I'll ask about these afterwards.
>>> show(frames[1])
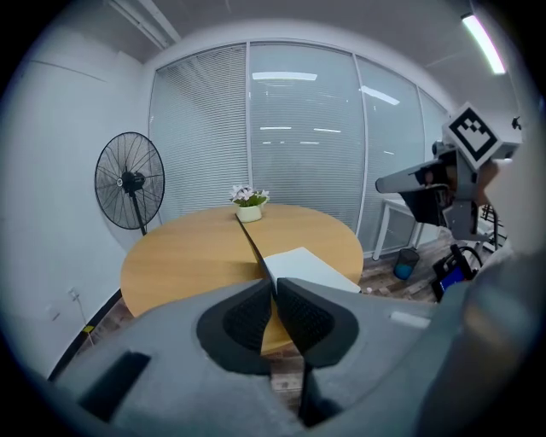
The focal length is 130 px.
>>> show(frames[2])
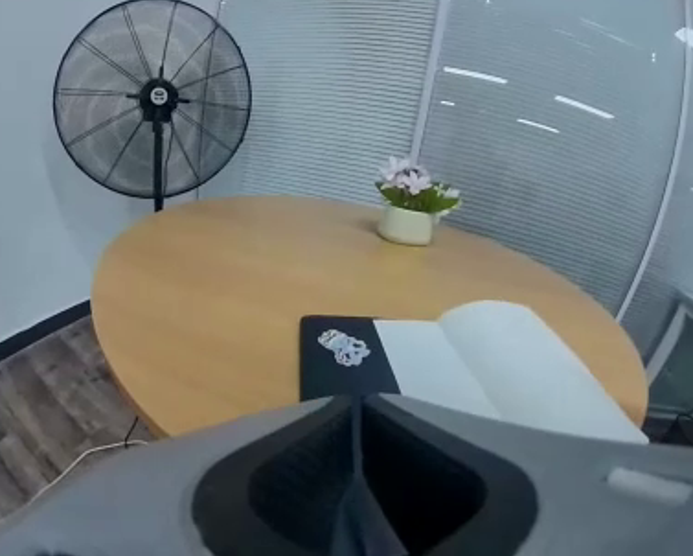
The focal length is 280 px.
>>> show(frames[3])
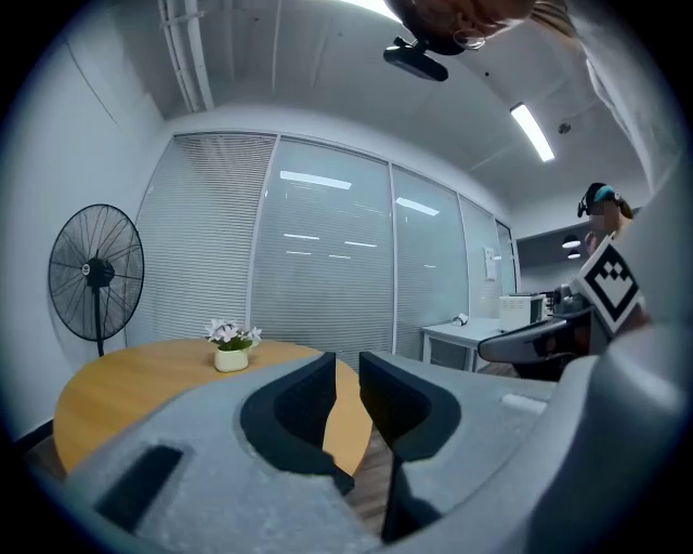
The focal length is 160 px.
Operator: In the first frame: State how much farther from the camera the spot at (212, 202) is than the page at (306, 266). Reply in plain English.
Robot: It's 82.9 centimeters farther away.
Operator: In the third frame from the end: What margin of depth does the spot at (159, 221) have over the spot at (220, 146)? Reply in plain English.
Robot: About 19.1 centimeters.
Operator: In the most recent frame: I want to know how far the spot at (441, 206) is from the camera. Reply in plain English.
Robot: Maybe 168.7 centimeters.
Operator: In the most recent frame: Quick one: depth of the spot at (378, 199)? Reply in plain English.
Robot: Its depth is about 139.5 centimeters.
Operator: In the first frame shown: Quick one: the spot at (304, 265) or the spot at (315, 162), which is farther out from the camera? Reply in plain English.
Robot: The spot at (315, 162) sits farther back.
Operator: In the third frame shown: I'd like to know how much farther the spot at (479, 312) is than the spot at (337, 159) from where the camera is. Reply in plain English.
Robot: Approximately 46.0 centimeters.
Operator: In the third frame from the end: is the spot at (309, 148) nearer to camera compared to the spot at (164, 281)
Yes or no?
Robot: no
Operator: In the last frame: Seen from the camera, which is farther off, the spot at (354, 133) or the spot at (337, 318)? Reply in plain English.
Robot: The spot at (354, 133) is farther.
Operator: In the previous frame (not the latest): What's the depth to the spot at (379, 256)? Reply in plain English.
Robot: Roughly 50.3 centimeters.
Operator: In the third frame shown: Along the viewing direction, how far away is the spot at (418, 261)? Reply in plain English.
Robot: 146.3 centimeters, roughly.
